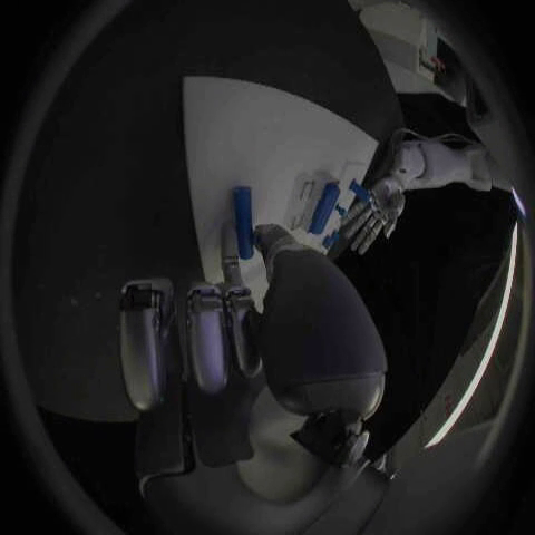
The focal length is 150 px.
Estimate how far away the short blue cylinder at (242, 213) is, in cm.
12.5
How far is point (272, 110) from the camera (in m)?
0.095
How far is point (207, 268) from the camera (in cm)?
14.6
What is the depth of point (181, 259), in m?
0.130
